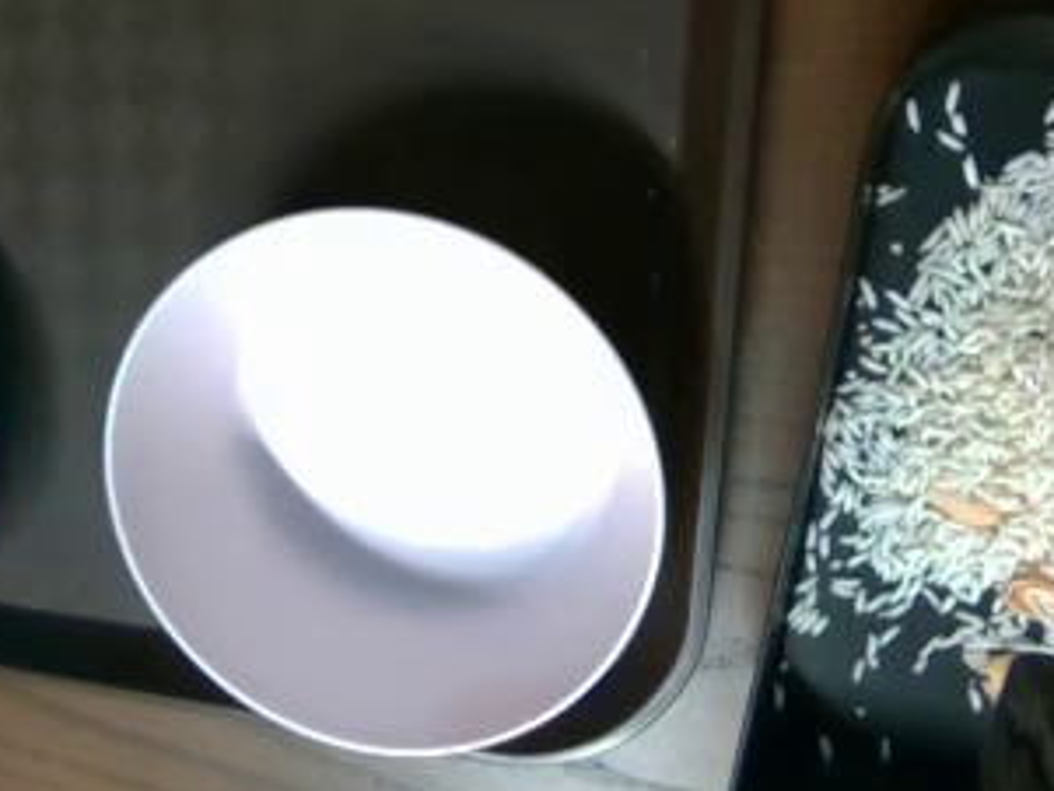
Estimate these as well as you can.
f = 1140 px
- What's the distance to the white bowl at (390,477) from the camera position (mm)? A rough figure will do. Number only.
= 278
- narrower than 240 millimeters, the white bowl at (390,477)?
= yes
